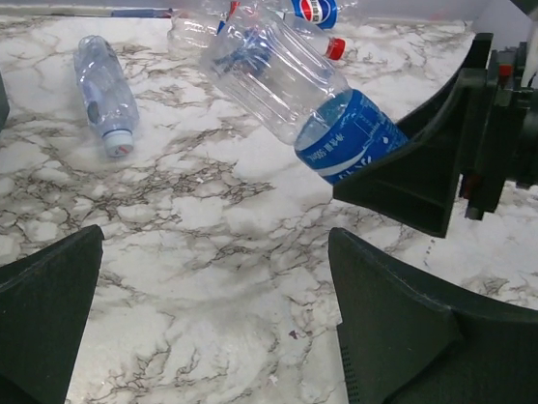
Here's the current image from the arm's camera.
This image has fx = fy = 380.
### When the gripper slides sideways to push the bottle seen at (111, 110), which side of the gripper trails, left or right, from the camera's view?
right

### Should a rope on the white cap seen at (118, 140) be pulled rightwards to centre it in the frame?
yes

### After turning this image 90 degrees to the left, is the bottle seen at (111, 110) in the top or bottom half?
bottom

